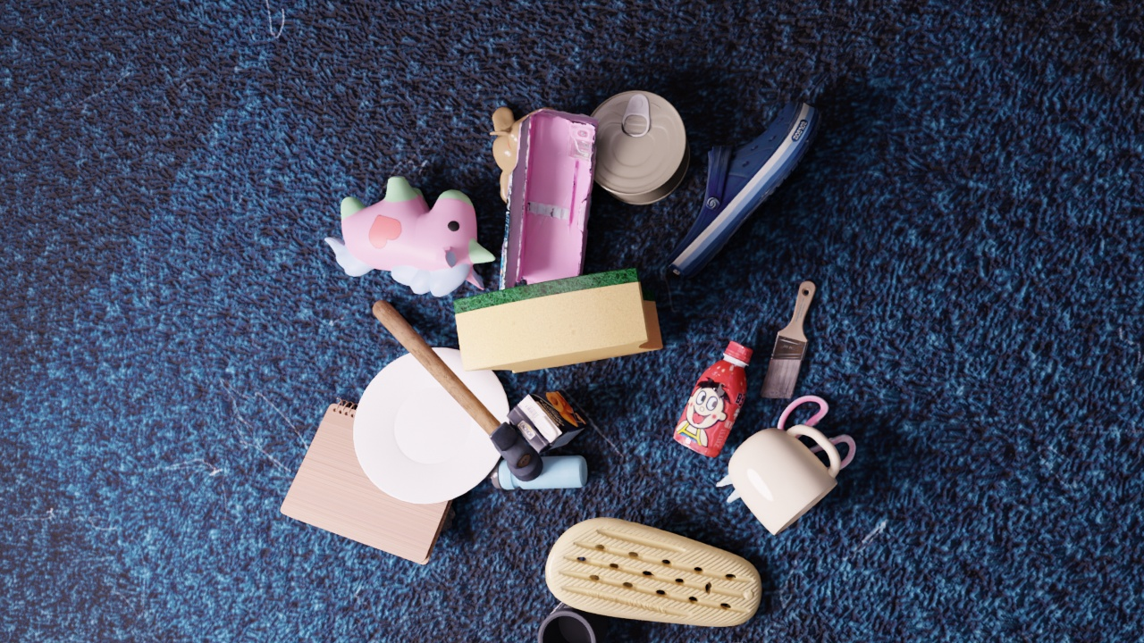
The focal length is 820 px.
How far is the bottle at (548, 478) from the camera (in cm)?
104.8
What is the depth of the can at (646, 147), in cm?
102.0
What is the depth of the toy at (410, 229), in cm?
107.7
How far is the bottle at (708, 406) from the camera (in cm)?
98.7
